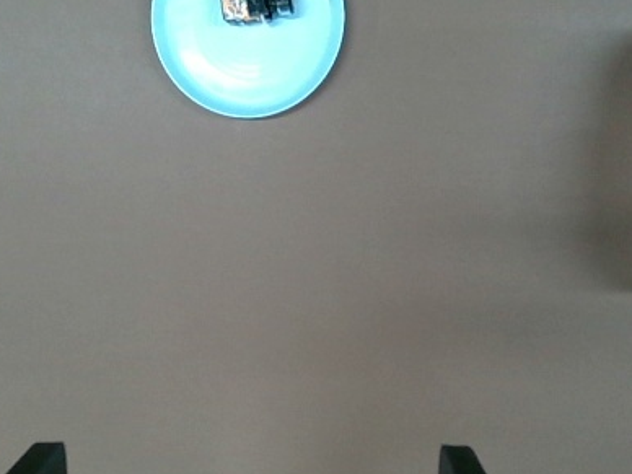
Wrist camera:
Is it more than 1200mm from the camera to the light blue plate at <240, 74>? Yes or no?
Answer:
No.
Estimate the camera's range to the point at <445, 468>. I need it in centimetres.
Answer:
It's about 14.8cm away.
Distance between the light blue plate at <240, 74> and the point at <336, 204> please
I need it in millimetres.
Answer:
The distance is about 161mm.
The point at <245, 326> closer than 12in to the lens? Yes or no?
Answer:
No.
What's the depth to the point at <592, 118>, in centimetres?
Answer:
Around 62.4cm.
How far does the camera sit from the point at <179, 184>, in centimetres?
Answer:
The depth is 64.5cm.
